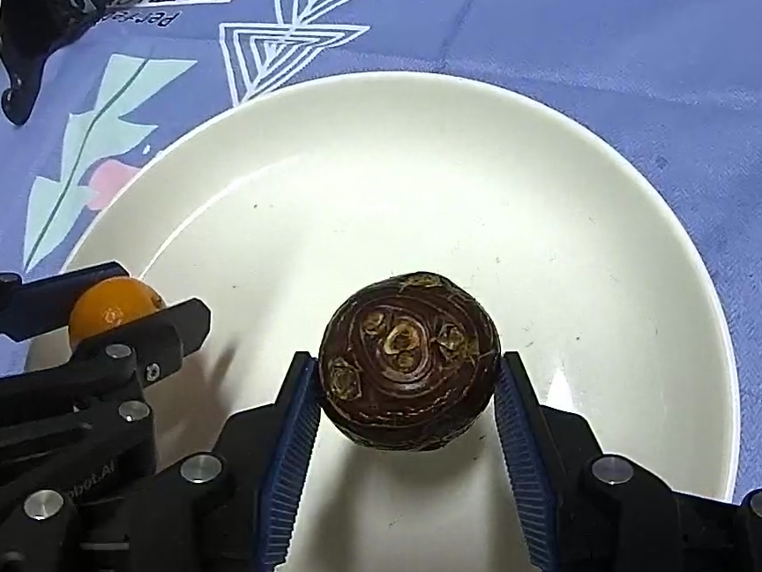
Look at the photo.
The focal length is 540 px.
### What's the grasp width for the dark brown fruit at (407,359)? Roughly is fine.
0.04 m

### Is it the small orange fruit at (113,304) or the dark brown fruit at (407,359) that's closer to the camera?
the dark brown fruit

